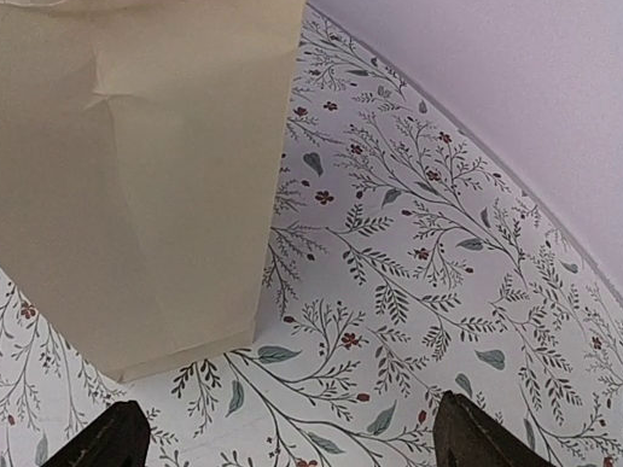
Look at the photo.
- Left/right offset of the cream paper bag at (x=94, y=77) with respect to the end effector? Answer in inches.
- left 1.9 in
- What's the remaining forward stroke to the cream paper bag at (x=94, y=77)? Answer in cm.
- approximately 3.8 cm
